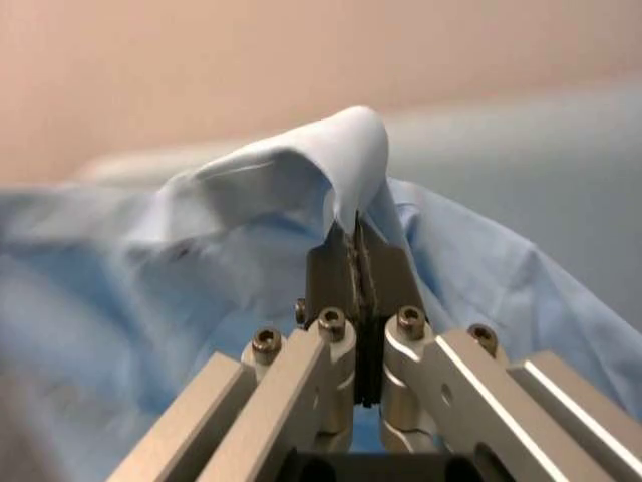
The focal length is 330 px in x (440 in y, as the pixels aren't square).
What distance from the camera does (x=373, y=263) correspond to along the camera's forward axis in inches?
4.62

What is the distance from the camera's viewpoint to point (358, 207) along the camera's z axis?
13.9 centimetres

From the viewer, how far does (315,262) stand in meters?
0.120

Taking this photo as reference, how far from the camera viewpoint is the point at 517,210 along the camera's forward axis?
41.7cm

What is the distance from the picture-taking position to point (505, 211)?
1.387ft

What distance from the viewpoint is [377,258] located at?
0.392 feet

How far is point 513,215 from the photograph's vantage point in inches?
16.47
